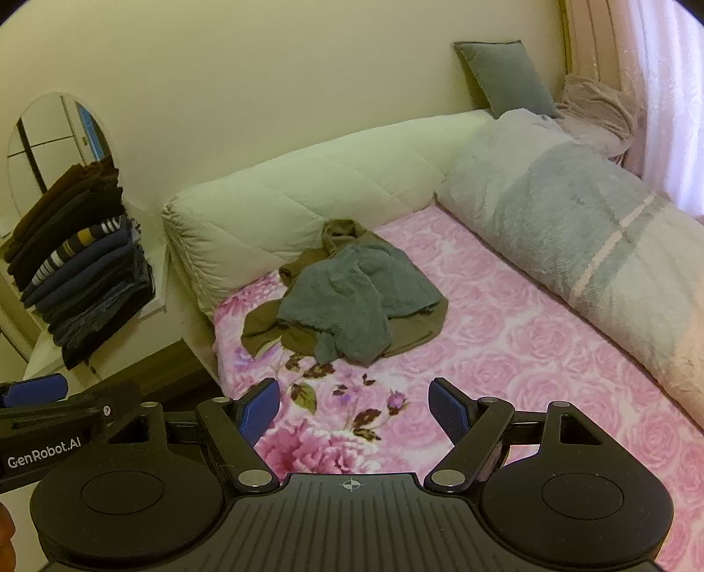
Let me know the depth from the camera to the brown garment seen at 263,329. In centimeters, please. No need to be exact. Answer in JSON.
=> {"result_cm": 74}
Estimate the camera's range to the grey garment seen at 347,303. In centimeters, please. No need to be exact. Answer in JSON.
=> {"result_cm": 68}
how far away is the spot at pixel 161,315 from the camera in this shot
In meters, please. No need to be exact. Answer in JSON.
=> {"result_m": 0.75}
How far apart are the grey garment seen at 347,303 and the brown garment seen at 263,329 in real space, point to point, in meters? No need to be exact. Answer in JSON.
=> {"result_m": 0.21}
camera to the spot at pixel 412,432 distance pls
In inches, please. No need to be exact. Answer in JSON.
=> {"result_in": 20}
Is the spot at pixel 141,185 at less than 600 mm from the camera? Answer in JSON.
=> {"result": false}
